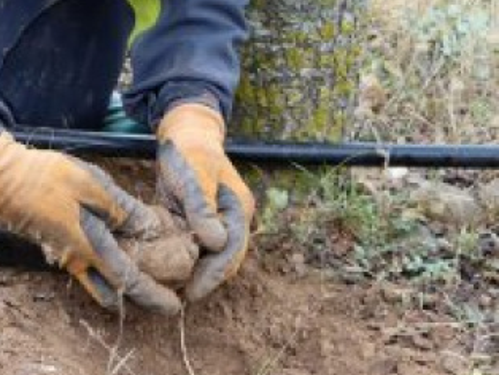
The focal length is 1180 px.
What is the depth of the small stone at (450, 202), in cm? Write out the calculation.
Edges: (411, 193), (481, 213)
True span: about 15.3 cm
Span in the image = sqrt((481 - 411)^2 + (213 - 193)^2) = 73 px
Distance from the camera = focal length * true span / span in the image = 1180 * 15.3 / 73 = 247.3 cm
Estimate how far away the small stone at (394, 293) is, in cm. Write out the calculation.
Edges: (380, 289), (408, 297)
True span: about 5.5 cm
Span in the image = sqrt((408 - 380)^2 + (297 - 289)^2) = 29 px
Distance from the camera = focal length * true span / span in the image = 1180 * 5.5 / 29 = 223.8 cm
